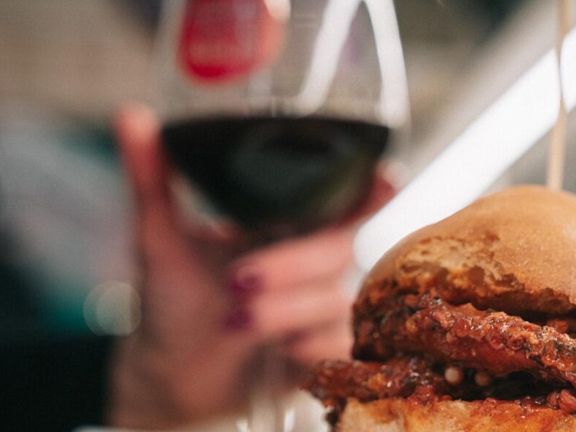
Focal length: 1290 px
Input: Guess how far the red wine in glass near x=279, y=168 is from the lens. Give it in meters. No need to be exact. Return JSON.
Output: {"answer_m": 0.43}
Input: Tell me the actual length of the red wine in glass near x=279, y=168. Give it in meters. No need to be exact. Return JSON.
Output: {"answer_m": 0.07}
